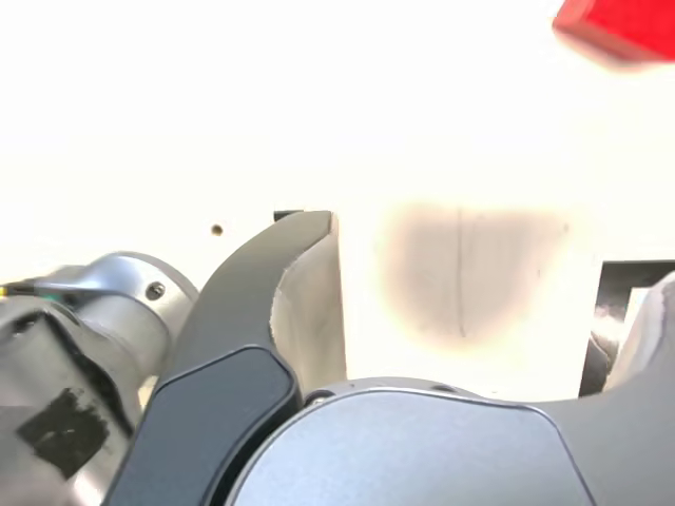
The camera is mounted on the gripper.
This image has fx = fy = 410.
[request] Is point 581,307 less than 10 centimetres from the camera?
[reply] nope
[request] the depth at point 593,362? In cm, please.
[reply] 26.4 centimetres
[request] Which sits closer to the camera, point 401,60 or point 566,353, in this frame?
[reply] point 401,60
